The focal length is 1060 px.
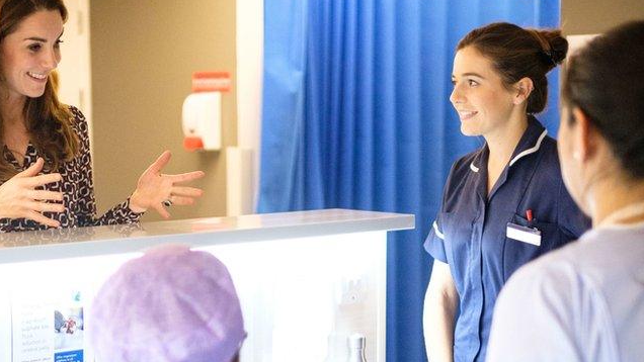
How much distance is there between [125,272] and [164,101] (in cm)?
386

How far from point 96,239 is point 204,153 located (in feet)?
8.67

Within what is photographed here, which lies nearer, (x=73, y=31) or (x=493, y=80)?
(x=493, y=80)

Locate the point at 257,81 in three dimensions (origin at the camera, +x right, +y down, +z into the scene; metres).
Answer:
(-0.27, -0.43, 4.53)

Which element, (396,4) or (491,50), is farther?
(396,4)

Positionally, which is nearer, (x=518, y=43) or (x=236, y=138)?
(x=518, y=43)

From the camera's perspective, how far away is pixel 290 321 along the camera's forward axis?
2459 millimetres

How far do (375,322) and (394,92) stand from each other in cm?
235

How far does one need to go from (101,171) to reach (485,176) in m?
3.29

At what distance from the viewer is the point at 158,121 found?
16.4ft

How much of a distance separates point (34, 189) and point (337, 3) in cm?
264

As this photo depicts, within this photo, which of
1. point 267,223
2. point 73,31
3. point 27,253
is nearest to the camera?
point 27,253

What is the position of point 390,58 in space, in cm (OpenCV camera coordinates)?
(31, -55, 482)

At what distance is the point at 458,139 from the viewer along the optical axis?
16.8 ft

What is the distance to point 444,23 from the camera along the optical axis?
16.3ft

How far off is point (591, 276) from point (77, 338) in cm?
130

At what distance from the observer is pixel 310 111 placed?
4615 mm

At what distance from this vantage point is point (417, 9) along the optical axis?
487cm

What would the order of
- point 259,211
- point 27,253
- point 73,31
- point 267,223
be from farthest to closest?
point 73,31, point 259,211, point 267,223, point 27,253

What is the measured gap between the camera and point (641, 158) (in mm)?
1176

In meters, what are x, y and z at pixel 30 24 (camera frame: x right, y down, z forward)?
(-0.68, -0.37, 2.45)

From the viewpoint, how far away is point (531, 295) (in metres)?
1.11

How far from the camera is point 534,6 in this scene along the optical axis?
526 centimetres
